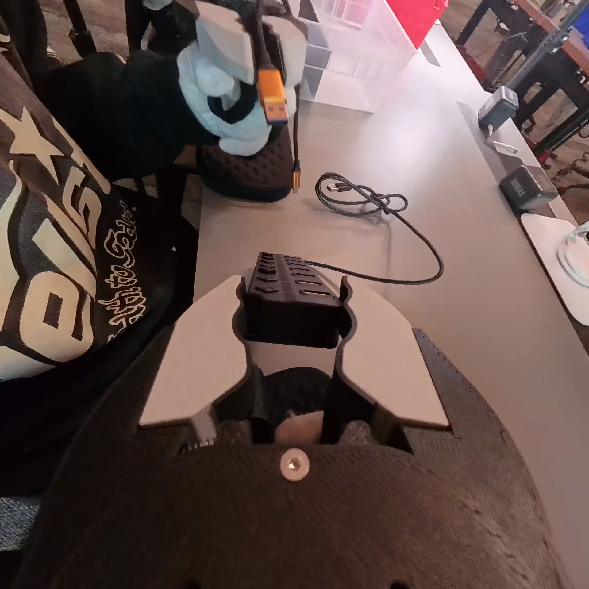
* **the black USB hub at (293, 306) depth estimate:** 10.8 centimetres
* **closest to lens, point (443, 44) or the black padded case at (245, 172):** the black padded case at (245, 172)
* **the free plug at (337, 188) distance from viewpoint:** 35.0 centimetres
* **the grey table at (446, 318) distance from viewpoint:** 32.7 centimetres
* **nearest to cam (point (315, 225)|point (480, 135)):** point (315, 225)
